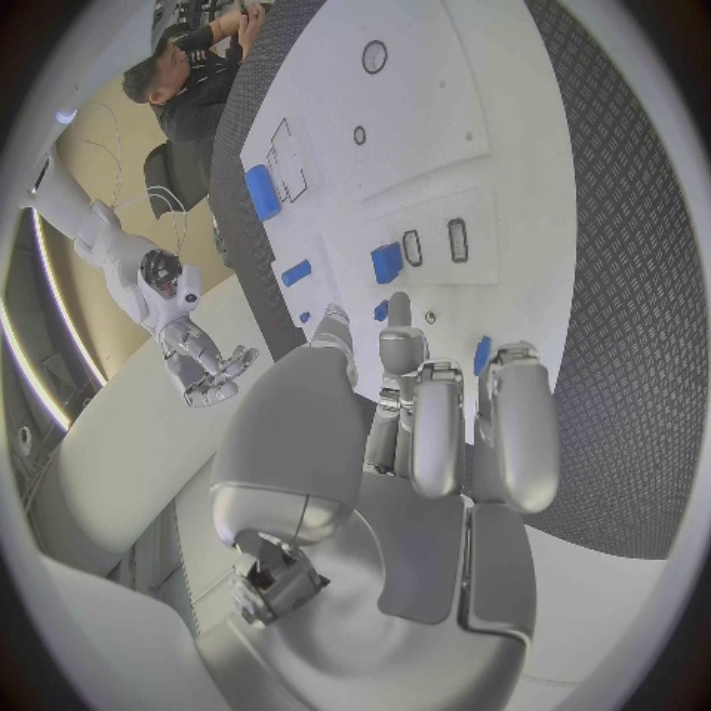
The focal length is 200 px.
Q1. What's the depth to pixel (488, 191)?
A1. approximately 90 millimetres

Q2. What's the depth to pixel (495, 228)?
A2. approximately 97 millimetres

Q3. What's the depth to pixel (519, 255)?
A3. approximately 96 millimetres

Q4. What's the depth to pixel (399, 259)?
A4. approximately 153 millimetres

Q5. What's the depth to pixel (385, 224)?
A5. approximately 150 millimetres

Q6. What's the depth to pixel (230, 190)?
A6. approximately 323 millimetres

